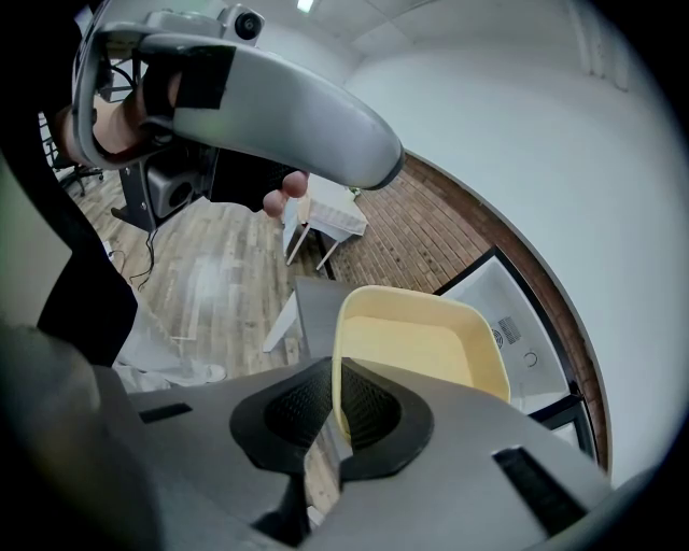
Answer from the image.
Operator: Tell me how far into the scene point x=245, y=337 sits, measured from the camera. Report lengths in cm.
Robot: ~97.2cm
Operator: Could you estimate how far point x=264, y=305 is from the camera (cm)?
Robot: ~119.6cm
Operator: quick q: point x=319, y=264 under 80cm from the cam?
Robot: No
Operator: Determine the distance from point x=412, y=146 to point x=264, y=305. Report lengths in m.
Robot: ~1.702m
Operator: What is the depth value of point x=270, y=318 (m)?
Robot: ~1.164m
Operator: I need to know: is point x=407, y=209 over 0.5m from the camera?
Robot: Yes
